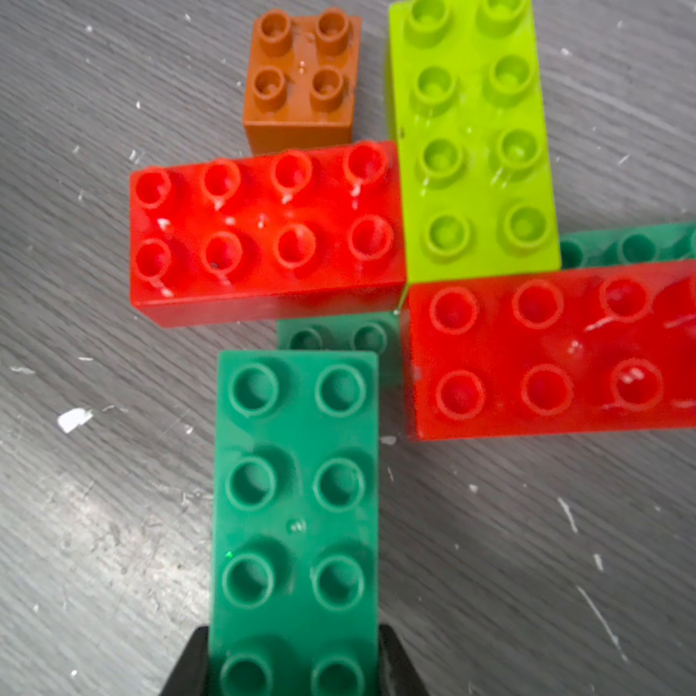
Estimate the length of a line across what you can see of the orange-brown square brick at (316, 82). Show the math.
Actual size ≈ 3.0 cm
Opposite edges: (245, 78), (356, 85)
Apparent size = √((356 - 245)² + (85 - 78)²) = 111 px
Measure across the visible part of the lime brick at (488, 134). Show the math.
Actual size ≈ 2.9 cm
Opposite edges: (398, 144), (545, 128)
Apparent size = √((545 - 398)² + (144 - 128)²) = 148 px
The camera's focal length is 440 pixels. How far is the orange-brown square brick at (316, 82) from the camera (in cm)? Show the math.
Depth = focal length · actual size / apparent size = 440 · 3.0 / 111 = 11.9 cm
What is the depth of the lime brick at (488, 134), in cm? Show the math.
Depth = focal length · actual size / apparent size = 440 · 2.9 / 148 = 8.6 cm
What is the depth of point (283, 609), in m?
0.078
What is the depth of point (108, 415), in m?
0.141
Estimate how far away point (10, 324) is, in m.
0.149
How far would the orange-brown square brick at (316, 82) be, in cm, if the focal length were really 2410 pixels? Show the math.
Depth = focal length · actual size / apparent size = 2410 · 3.0 / 111 = 65.1 cm
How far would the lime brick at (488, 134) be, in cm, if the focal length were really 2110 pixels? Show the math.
Depth = focal length · actual size / apparent size = 2110 · 2.9 / 148 = 41.3 cm
